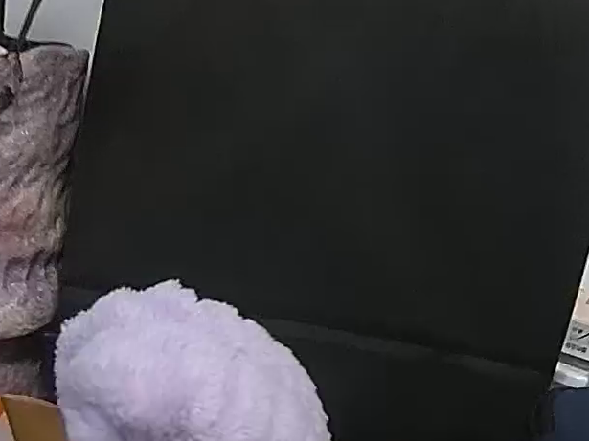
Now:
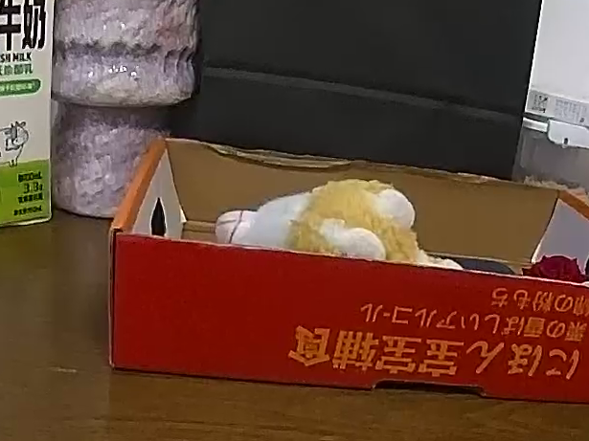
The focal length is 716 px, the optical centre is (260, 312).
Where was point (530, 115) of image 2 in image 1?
[565, 358]
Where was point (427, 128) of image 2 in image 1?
[405, 389]
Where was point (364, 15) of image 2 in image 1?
[316, 212]
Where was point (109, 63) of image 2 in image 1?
out of view
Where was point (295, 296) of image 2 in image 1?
out of view
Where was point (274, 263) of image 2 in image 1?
out of view
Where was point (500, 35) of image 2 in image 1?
[533, 248]
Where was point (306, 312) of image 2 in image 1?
out of view
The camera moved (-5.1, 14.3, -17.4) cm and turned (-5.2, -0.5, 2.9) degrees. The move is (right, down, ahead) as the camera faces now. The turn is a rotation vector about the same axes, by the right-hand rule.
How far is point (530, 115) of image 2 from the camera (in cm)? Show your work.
Same point in image 1: (565, 358)
Lens distortion: too large to triangulate
Depth ~ 54.0 cm
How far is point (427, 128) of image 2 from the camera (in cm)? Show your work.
Same point in image 1: (405, 389)
Lens distortion: too large to triangulate
Depth ~ 52.3 cm
